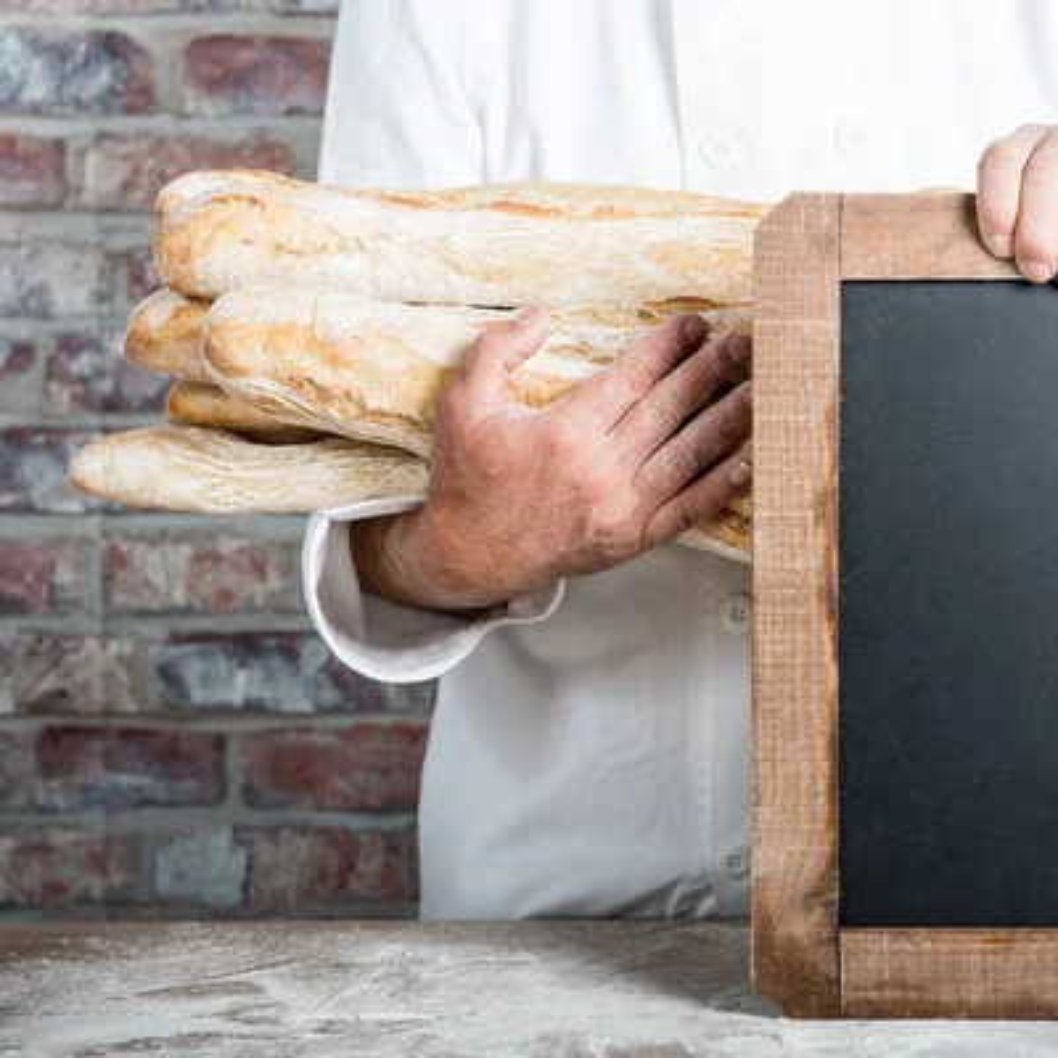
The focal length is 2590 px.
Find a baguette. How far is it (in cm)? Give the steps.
Position in the image: (289, 480)
Edge pixels: (78, 458), (749, 522)
Apparent span = sqrt((749 - 78)^2 + (522 - 458)^2) = 674 px
Real span ≈ 31.0 cm
Depth = focal length * real span / apparent span = 2590 * 31.0 / 674 = 119.1 cm
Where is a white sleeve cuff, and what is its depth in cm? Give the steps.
Position in the image: (390, 622)
Edge pixels: (305, 572), (543, 620)
Apparent span = sqrt((543 - 305)^2 + (620 - 572)^2) = 243 px
Real span ≈ 11.6 cm
Depth = focal length * real span / apparent span = 2590 * 11.6 / 243 = 123.6 cm
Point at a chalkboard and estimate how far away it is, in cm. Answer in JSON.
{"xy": [1054, 614], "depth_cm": 103.8}
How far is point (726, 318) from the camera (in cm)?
115.0
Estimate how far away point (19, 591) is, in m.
1.660
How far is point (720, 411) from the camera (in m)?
1.120
